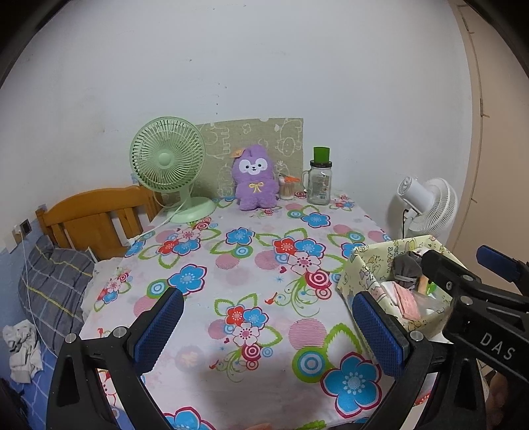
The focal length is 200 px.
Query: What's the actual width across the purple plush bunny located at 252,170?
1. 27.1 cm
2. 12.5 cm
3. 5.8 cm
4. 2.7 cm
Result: 2
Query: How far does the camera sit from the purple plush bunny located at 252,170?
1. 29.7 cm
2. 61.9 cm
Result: 2
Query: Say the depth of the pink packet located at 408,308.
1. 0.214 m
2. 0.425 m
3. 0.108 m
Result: 1
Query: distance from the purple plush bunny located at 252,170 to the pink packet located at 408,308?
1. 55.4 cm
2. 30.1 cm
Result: 1
